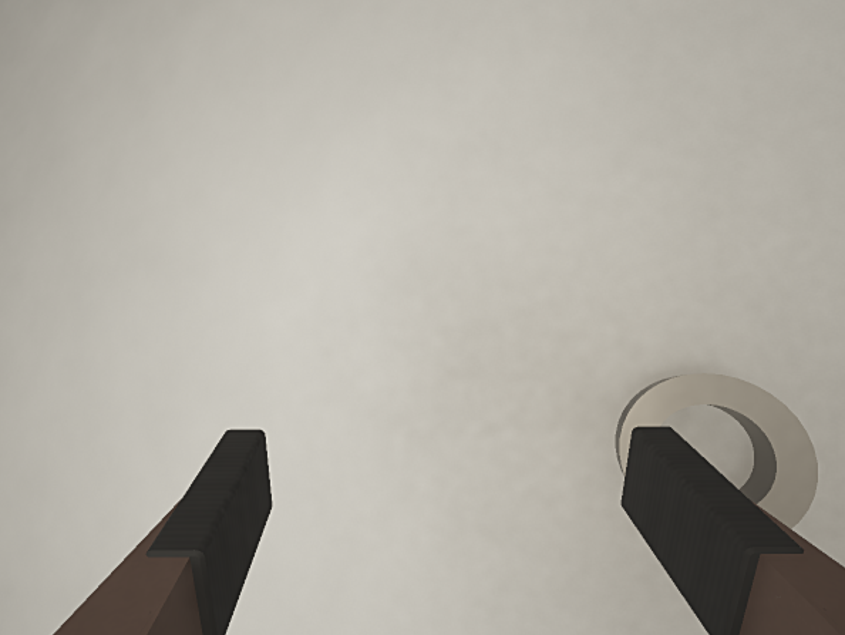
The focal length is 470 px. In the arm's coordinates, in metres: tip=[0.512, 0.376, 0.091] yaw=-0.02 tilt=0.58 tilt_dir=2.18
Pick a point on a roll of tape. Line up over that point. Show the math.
Roll of tape: at (764, 424)
Where the gripper would land: (510, 429)
Offset right in the picture ≈ 0.077 m
Offset up in the picture ≈ 0.006 m
Picture right, in the arm's axes = (cos(yaw), sin(yaw)) = (cos(-0.02), sin(-0.02)) = (1.000, -0.020)
Picture up, in the arm's axes = (-sin(yaw), cos(yaw)) = (0.020, 1.000)
Move = offset right × picture right + offset up × picture up = 0.077 × (1.000, -0.020) + 0.006 × (0.020, 1.000) = (0.077, 0.004) m
Goal = tip + move = (0.512, 0.376) + (0.077, 0.004) = (0.589, 0.380) m
Length of the move = √(0.077² + 0.004²) = 0.077 m
Lined up already (within 0.02 m)? 0.077 ≥ 0.02, so no
